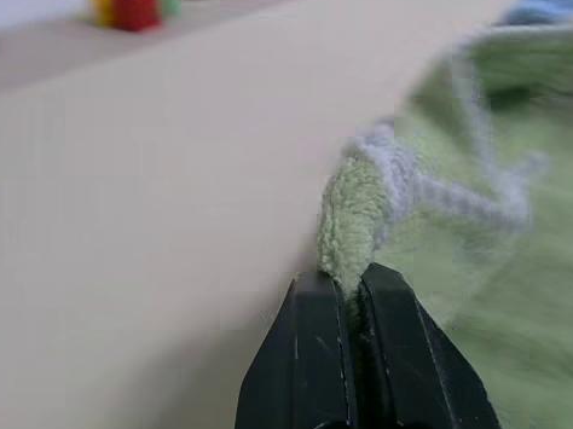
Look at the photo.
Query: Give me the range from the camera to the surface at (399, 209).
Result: 9.4 cm
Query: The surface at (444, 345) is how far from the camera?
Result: 6.8 cm
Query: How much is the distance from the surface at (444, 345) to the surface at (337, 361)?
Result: 1.6 cm
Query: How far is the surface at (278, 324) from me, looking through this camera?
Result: 7.5 cm
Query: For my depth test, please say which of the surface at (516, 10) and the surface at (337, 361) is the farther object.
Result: the surface at (516, 10)
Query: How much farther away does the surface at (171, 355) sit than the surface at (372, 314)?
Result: 10.2 cm
